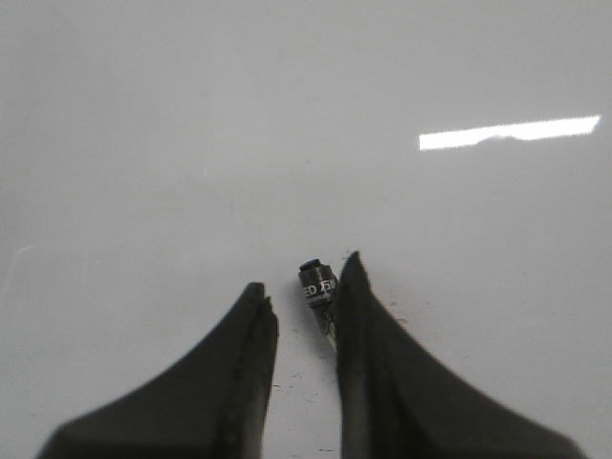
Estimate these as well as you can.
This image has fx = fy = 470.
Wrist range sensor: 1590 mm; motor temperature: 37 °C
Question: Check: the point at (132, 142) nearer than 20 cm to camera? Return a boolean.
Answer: False

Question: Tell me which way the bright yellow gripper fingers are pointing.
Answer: The gripper fingers are dark, not bright yellow, and they point up into the view from the bottom.

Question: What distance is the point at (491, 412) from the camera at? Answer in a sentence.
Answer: From where the picture was taken, the point at (491, 412) is about 6.5 cm away.

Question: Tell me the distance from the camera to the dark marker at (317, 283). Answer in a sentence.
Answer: The photo places the dark marker at (317, 283) at a depth of 25.6 cm.

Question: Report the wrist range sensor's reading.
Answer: The wrist range sensor reads 1590 mm.

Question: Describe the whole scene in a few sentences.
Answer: A dark, marker-like object with pale lettering near its end lies on a plain, light grey surface. Two blurry dark gripper fingers reach in from the bottom of the view, and one of them partly hides the object. A bright white strip shows in the upper right.

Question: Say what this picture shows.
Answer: It shows a gripper's dark fingers in front of a dark, marker-like object lying on a light grey surface.

